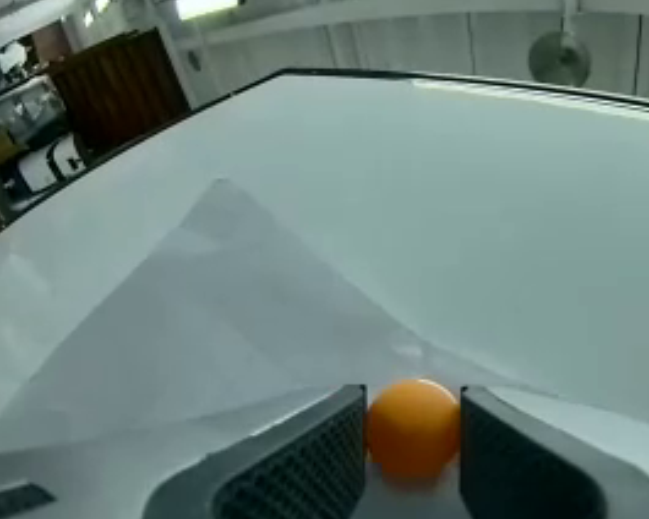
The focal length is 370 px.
Depth of the magnet near (412, 432) from the viewer, in cm? No need to be exact.
11

Does point (608, 113) or point (160, 1) sit farther from the camera?
point (160, 1)

Does point (192, 153) fall at a range of less than 60 cm from the camera?
yes

